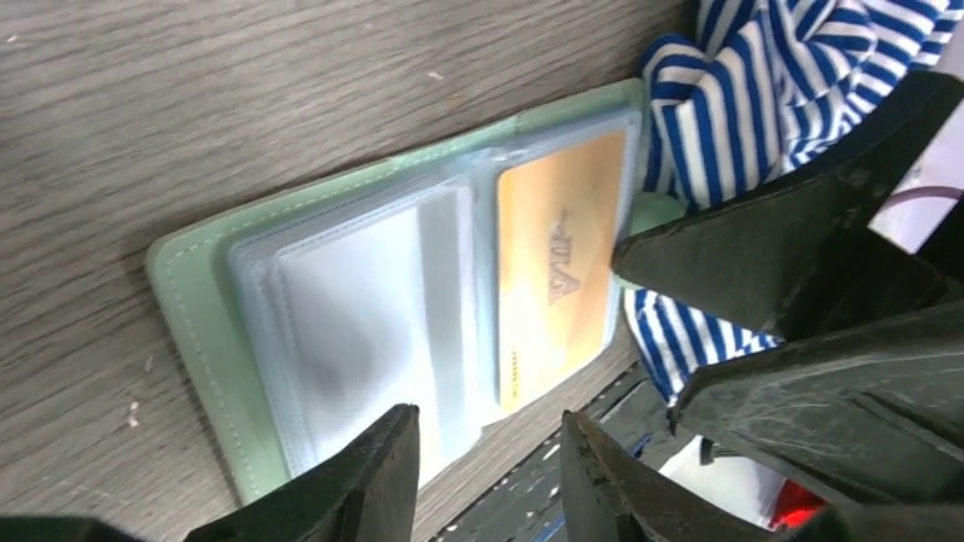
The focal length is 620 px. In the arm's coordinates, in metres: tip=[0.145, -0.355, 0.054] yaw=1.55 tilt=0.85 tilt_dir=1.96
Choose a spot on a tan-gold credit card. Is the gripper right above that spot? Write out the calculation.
Tan-gold credit card: at (558, 192)
Going straight down, the gripper lands at: (415, 373)
Offset right in the picture ≈ 0.055 m
Offset up in the picture ≈ 0.037 m
Picture right, in the arm's axes = (cos(yaw), sin(yaw)) = (cos(1.55), sin(1.55)) = (0.021, 1.000)
Picture up, in the arm's axes = (-sin(yaw), cos(yaw)) = (-1.000, 0.021)
Move = offset right × picture right + offset up × picture up = 0.055 × (0.021, 1.000) + 0.037 × (-1.000, 0.021) = (-0.036, 0.056) m
New position = tip + move = (0.145, -0.355) + (-0.036, 0.056) = (0.109, -0.299) m
Distance to move = √((-0.036)² + 0.056²) = 0.067 m
Lined up (within 0.02 m)? 0.067 ≥ 0.02, so no
